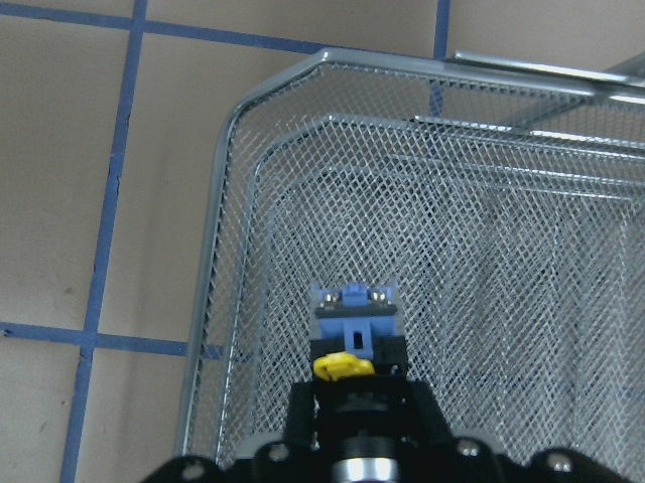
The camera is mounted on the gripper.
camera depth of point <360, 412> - 13.5 cm
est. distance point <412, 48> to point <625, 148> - 18.5 cm
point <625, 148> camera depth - 24.2 cm
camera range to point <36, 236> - 33.5 cm
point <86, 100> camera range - 34.8 cm
